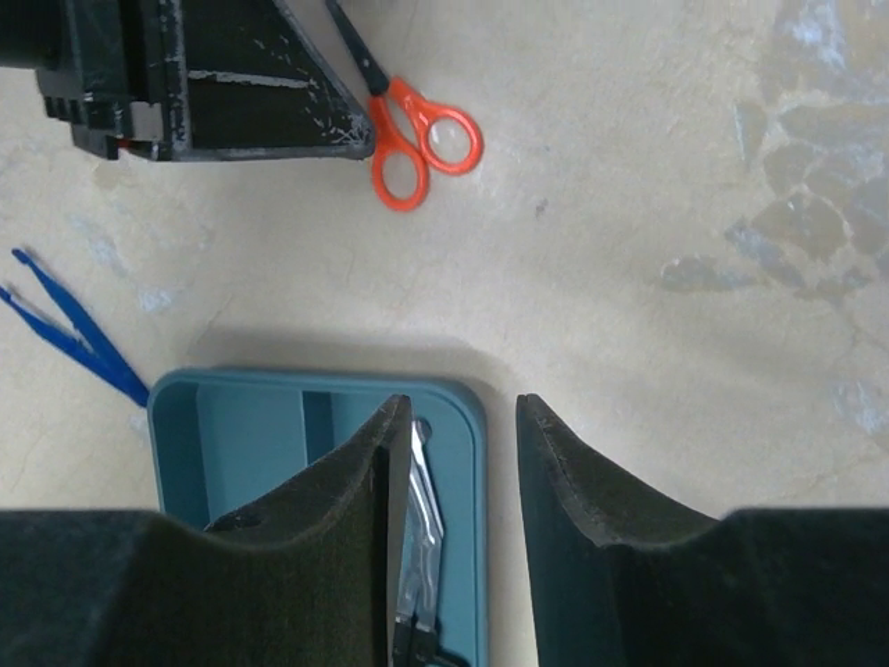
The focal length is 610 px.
pointing line of jaws within 30 millimeters of the orange scissors
True or false?
Answer: True.
Left of the end effector or right of it, where's the teal tray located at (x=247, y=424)?
Answer: Left.
Ignoring left-right and up-down, how far ahead of the fingers along the gripper's axis is the teal tray? Use millimeters.
Answer: 69 millimeters.
How far is the orange scissors from where the picture was taken? Use millimeters.
Answer: 238 millimeters.
